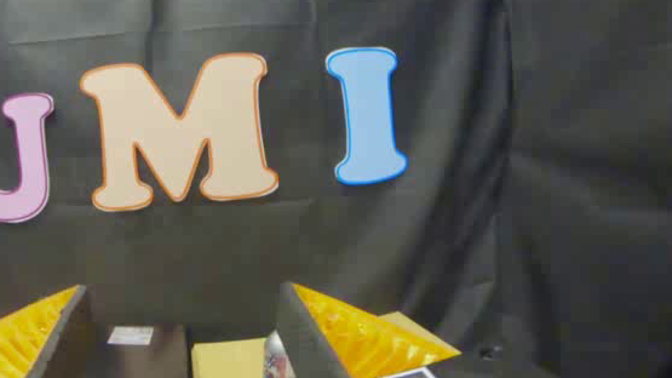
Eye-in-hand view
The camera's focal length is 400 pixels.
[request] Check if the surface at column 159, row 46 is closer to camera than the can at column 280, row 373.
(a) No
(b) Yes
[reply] a
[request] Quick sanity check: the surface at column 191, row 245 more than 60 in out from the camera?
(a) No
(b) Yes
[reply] a
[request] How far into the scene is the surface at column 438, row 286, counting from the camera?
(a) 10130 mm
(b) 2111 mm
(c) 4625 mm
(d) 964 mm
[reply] d
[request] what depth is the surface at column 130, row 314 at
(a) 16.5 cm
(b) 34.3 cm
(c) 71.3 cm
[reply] c
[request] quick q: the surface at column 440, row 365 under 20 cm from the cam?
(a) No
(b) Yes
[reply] b
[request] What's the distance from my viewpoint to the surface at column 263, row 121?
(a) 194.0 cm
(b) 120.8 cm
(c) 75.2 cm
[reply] c
